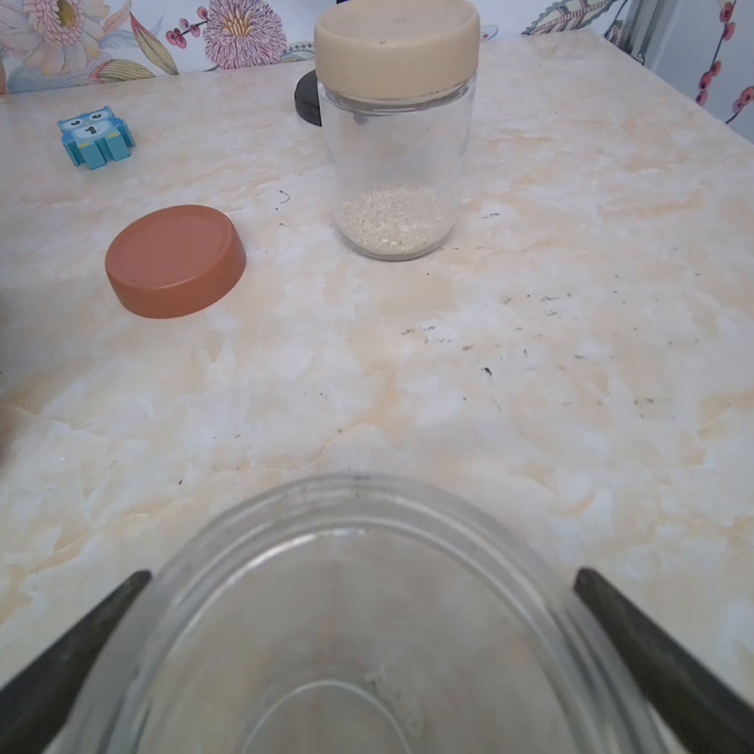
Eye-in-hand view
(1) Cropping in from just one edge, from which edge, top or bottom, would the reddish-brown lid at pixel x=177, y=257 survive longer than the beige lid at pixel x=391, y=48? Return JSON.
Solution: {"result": "top"}
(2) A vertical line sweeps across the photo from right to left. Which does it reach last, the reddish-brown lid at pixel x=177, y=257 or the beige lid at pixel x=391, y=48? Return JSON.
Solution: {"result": "the reddish-brown lid"}
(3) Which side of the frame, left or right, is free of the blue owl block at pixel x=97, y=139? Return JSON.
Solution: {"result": "right"}
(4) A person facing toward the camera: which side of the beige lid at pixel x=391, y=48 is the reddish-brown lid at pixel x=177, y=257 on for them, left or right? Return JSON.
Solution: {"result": "right"}
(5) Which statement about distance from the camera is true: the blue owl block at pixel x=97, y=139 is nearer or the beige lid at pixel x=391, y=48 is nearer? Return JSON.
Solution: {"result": "the beige lid is nearer"}
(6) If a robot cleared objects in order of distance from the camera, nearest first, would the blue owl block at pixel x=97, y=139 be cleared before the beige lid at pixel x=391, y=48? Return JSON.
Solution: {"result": "no"}
